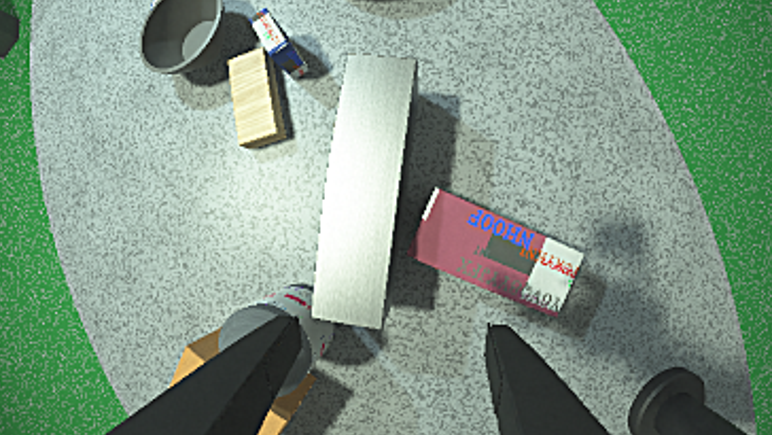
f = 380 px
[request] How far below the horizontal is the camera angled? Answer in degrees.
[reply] roughly 84 degrees
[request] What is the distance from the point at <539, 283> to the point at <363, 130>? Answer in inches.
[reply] roughly 6 inches
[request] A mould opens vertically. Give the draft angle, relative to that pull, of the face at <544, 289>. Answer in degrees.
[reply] roughly 90 degrees
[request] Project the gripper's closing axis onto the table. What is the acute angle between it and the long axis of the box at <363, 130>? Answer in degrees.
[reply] roughly 84 degrees
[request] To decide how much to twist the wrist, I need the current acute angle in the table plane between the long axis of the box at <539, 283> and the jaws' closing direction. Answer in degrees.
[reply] roughly 23 degrees
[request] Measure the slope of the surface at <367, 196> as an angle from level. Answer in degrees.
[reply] roughly 0 degrees
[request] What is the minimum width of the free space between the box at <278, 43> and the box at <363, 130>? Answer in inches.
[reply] roughly 2 inches
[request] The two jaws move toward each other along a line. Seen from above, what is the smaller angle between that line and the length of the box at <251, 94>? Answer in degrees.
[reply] roughly 74 degrees
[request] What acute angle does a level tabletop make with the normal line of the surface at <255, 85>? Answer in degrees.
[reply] roughly 89 degrees
